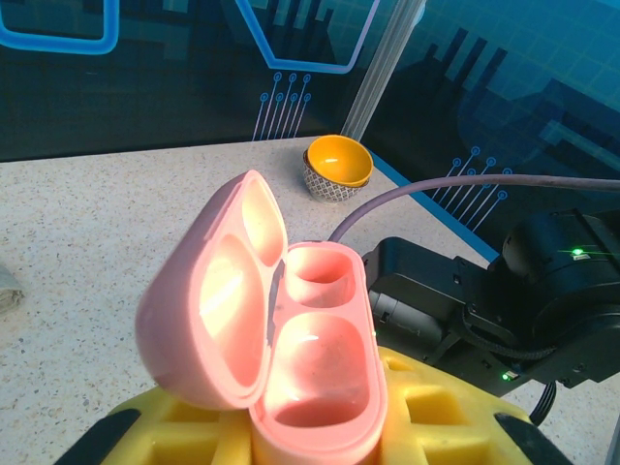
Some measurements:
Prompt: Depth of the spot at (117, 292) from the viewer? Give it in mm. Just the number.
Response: 393

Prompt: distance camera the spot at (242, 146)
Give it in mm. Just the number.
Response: 702

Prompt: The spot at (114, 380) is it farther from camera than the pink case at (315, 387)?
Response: Yes.

